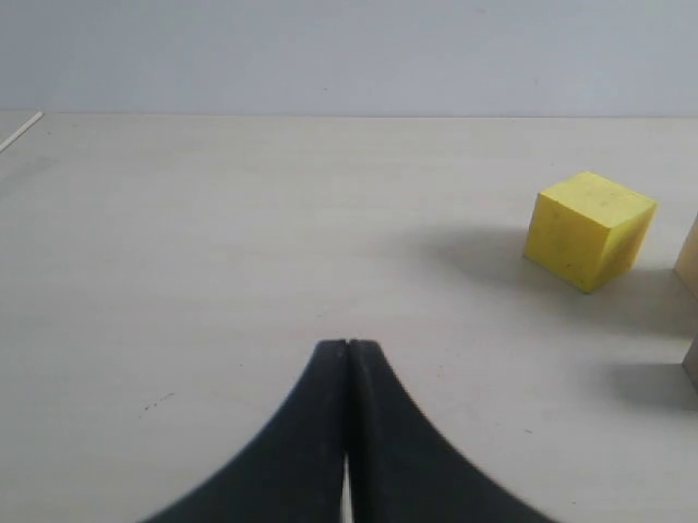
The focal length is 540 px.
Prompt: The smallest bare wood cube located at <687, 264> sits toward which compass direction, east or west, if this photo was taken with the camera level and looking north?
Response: east

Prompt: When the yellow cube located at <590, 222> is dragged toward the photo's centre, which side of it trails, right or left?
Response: right

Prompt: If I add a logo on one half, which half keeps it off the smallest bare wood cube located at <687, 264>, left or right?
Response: left

